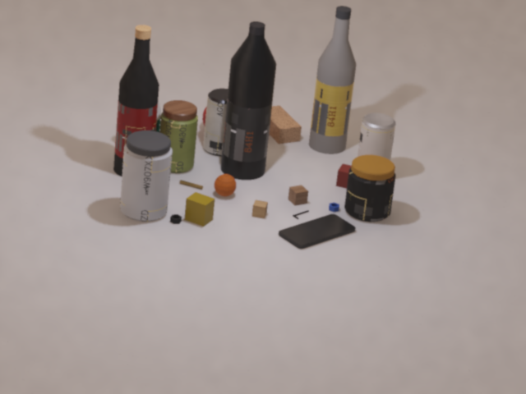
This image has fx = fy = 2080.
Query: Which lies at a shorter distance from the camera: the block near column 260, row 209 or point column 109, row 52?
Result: The block near column 260, row 209
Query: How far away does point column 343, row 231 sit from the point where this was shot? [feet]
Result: Approx. 12.7 feet
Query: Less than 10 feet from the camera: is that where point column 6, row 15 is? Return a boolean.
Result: False
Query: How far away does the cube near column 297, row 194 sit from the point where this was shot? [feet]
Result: Approx. 13.0 feet
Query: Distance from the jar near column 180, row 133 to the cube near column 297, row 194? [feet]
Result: Approx. 0.8 feet
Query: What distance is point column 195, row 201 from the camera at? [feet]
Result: Approx. 12.6 feet
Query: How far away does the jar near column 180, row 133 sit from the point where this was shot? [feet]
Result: Approx. 13.1 feet
